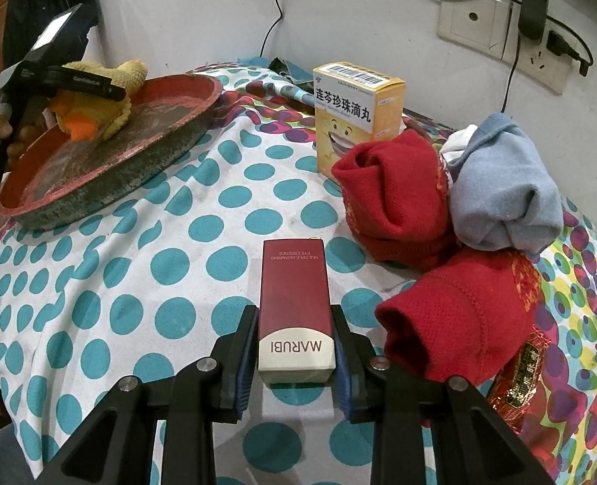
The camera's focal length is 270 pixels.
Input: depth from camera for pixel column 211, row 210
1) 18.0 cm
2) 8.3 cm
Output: 1) 18.0 cm
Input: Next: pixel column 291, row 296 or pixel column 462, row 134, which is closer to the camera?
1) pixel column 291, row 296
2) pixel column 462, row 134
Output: 1) pixel column 291, row 296
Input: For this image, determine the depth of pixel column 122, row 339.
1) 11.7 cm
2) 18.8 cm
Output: 1) 11.7 cm
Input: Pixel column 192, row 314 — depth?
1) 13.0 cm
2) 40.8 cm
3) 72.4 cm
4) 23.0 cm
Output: 1) 13.0 cm
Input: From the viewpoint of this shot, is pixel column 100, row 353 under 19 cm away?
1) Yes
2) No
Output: 1) Yes
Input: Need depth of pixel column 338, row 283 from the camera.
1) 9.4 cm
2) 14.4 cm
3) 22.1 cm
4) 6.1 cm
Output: 2) 14.4 cm
